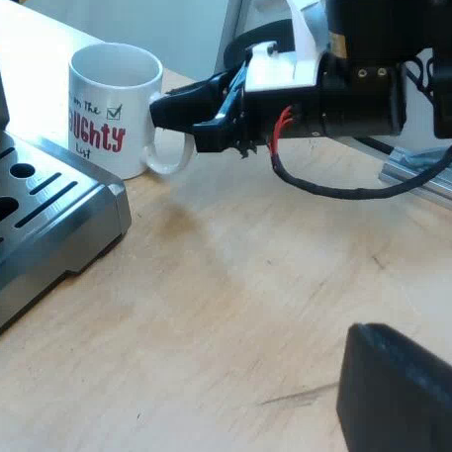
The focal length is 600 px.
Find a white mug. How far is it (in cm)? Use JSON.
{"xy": [115, 77], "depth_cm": 55.9}
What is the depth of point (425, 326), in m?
0.462
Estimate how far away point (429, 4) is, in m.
0.343
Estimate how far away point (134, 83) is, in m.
0.553
